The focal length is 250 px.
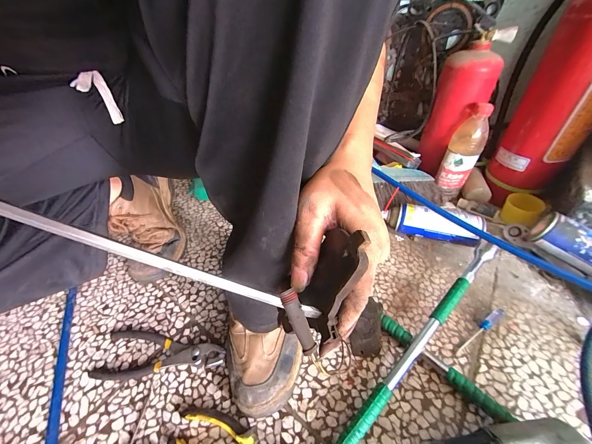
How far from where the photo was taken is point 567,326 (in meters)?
0.401

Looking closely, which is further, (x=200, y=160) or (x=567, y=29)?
(x=567, y=29)

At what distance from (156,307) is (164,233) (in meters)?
0.139

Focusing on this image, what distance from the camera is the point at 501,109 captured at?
601mm

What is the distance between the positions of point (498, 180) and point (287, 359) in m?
0.619

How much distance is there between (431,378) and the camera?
14.09 inches

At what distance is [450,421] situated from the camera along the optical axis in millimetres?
323

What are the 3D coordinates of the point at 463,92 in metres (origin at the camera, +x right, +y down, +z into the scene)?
(0.360, -0.279, 0.546)

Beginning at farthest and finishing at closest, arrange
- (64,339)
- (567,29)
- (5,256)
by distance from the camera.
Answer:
(567,29) > (64,339) > (5,256)

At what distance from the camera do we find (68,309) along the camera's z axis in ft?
1.458

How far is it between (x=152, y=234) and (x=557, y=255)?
2.456 feet

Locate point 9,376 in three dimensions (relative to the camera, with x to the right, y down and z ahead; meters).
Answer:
(-0.429, 0.231, 0.381)

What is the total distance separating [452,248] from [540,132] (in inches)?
11.51

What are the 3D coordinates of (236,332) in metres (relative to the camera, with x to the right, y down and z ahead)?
(-0.083, 0.155, 0.355)

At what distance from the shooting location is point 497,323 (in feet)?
1.329

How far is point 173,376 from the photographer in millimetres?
373

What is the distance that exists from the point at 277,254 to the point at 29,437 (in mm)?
428

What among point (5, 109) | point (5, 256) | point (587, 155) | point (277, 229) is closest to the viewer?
point (277, 229)

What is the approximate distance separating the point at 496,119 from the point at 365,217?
0.658 m

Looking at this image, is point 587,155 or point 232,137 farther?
point 587,155

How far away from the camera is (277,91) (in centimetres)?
13.5

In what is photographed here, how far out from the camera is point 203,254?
54.4cm
